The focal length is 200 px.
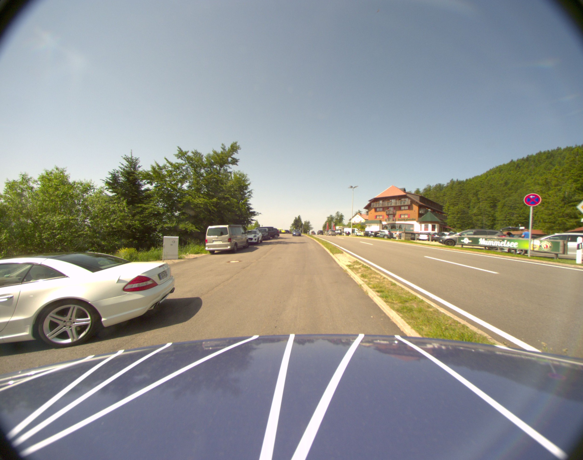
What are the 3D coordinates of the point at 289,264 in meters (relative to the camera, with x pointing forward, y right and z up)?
(10.03, -0.14, -1.56)

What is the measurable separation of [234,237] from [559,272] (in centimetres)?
1537

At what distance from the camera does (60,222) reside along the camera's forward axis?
10.1 metres

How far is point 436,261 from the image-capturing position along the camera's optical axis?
963 cm

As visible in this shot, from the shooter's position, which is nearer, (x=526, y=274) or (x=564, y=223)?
(x=526, y=274)

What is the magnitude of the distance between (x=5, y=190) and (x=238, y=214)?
1668 cm

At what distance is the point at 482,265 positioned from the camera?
28.8 feet

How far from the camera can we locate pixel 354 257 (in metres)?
11.0

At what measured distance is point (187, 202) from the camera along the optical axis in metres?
15.9

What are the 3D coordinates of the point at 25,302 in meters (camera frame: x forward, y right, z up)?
(2.73, -3.56, -0.94)

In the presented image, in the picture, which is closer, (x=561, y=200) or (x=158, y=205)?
(x=158, y=205)

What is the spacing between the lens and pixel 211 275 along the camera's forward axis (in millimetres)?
7988

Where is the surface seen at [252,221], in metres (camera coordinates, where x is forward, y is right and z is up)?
(28.71, -5.63, 1.52)

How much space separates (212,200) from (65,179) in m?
8.76

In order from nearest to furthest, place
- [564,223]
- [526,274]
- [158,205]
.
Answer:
[526,274] → [158,205] → [564,223]

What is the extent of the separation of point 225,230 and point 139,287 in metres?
10.6

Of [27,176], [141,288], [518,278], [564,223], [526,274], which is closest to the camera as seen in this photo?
[141,288]

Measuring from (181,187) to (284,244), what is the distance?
35.3ft

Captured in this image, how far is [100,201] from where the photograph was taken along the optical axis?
38.0 ft

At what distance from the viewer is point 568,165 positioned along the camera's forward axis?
4505 cm

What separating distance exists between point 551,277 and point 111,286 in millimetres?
11574

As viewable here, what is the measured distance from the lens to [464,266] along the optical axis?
8.50 metres

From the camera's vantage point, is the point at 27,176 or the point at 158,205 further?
the point at 158,205
